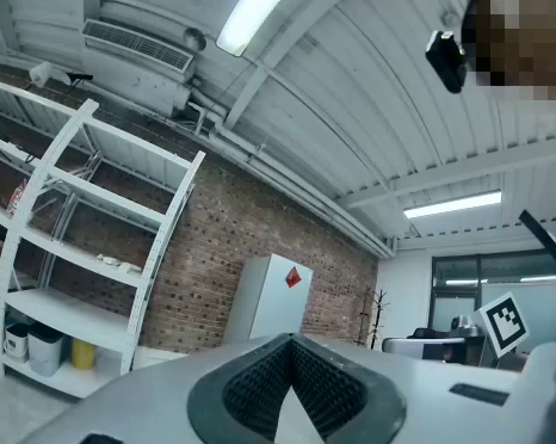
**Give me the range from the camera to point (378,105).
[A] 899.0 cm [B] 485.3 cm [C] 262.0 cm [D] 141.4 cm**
[D]

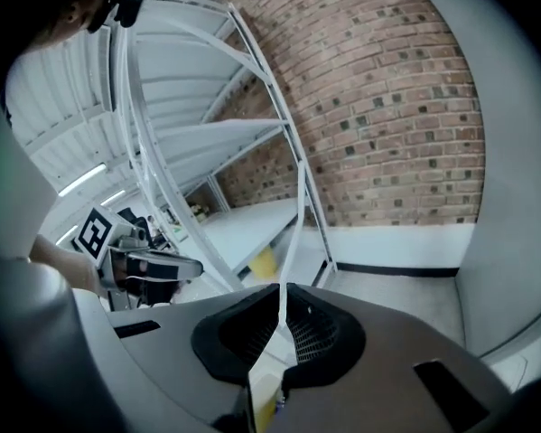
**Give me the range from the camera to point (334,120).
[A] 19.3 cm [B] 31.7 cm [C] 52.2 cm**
[C]

